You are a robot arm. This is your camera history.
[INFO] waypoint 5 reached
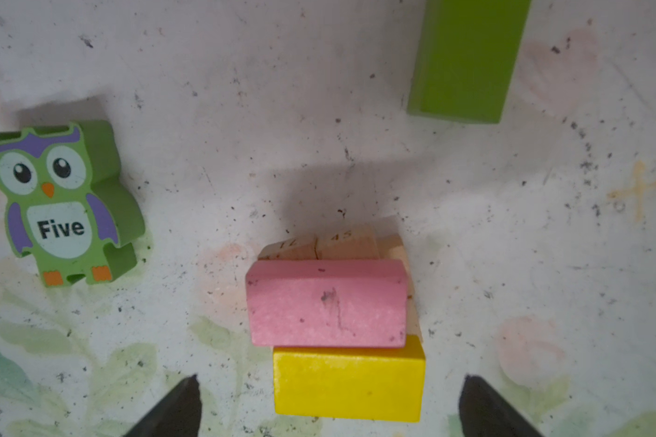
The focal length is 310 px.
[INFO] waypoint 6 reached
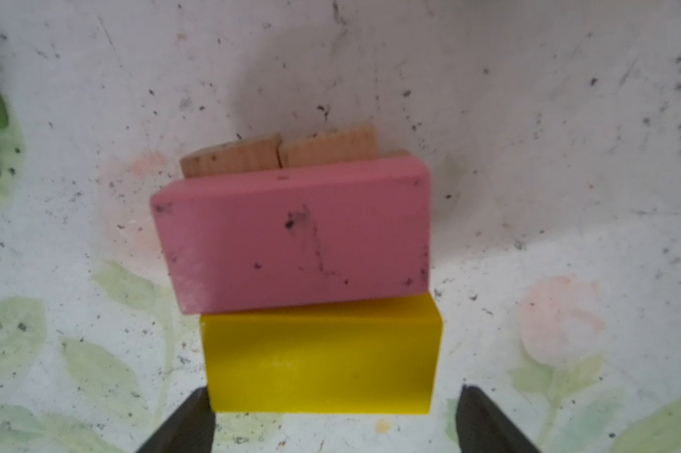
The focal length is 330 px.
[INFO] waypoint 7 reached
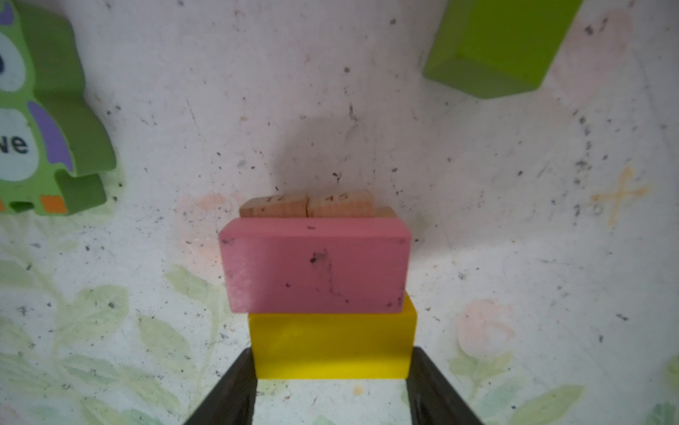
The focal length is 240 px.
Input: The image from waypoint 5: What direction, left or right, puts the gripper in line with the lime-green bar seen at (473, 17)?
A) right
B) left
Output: A
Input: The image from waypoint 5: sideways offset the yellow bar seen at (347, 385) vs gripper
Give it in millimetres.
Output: 8 millimetres right.
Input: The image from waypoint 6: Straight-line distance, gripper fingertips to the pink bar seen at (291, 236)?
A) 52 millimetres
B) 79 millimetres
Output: A
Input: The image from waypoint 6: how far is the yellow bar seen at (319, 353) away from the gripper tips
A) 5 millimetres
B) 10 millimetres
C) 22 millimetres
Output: C
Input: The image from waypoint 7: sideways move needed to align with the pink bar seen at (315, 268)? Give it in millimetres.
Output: 5 millimetres left.
